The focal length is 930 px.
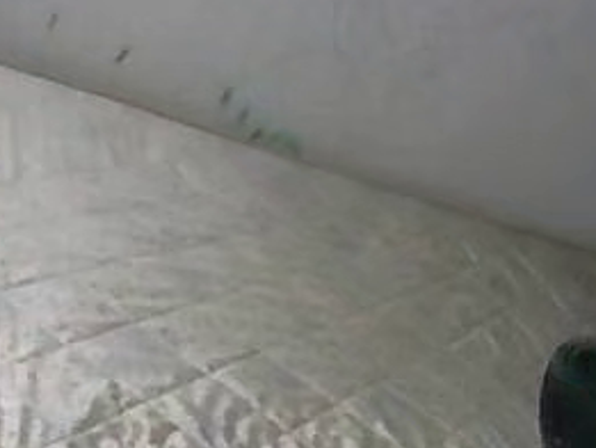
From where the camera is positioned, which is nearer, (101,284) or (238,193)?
(101,284)

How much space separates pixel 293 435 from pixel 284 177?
691 millimetres

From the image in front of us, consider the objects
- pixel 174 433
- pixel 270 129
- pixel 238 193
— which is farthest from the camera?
pixel 270 129

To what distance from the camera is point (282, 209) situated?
1.351m

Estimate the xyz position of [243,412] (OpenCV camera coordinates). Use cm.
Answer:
(-5.1, 17.2, 83.8)

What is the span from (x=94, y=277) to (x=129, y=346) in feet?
0.389

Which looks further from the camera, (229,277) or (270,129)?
(270,129)

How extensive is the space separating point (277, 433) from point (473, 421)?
0.913 feet

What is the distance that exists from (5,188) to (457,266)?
70.7 cm

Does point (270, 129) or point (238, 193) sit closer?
point (238, 193)

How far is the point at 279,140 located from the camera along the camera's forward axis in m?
1.596

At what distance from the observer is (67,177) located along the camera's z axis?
44.89 inches

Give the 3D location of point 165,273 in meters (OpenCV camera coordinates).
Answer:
(-0.148, 0.055, 1.024)

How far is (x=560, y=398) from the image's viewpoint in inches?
4.01

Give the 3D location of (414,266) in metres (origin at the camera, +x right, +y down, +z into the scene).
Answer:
(0.164, 0.063, 1.368)

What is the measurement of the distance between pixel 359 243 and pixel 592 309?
42.4cm

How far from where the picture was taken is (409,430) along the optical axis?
935mm

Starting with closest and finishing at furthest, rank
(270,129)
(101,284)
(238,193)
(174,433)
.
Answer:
1. (174,433)
2. (101,284)
3. (238,193)
4. (270,129)

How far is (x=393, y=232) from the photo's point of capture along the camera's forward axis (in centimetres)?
146.3

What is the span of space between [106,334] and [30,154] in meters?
0.385

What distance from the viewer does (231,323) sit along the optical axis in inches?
38.72

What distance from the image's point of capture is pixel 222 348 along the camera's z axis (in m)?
0.925

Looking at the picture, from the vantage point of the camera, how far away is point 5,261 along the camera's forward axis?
0.899 meters
